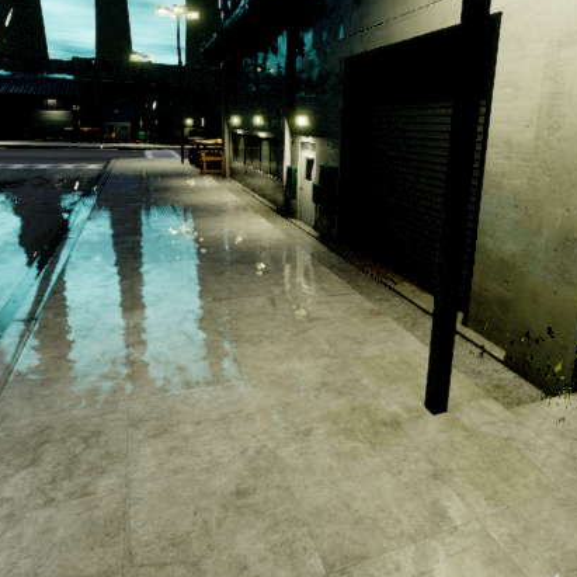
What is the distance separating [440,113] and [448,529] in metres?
6.28

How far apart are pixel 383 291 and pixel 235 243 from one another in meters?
4.25

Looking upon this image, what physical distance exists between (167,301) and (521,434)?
5.49 metres

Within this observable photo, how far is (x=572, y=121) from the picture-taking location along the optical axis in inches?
174

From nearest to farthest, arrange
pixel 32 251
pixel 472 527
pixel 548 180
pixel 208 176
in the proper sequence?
pixel 472 527, pixel 548 180, pixel 32 251, pixel 208 176

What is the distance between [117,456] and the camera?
434cm

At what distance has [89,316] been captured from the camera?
23.4 ft

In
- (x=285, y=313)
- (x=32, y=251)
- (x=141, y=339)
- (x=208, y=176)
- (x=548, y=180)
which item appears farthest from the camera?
(x=208, y=176)

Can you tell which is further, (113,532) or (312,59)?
(312,59)

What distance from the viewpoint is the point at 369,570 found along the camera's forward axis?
10.7 ft

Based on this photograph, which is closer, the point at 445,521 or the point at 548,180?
the point at 445,521

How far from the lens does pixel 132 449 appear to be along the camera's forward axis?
4423mm

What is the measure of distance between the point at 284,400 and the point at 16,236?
10.8 meters

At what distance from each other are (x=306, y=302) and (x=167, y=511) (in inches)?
170

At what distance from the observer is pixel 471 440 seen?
4.43 m

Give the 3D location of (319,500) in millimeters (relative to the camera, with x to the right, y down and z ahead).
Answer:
(270, 1647, 3829)

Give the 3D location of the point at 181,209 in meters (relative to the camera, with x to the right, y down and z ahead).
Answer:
(-3.51, -2.73, 15.17)

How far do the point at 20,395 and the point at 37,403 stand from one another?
29 centimetres

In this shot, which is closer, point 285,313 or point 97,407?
point 97,407

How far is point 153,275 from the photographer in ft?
29.1

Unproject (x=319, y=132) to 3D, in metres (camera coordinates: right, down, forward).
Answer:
(0.87, -4.30, 11.78)

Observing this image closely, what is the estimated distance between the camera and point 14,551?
3522mm

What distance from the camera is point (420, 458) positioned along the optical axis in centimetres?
423
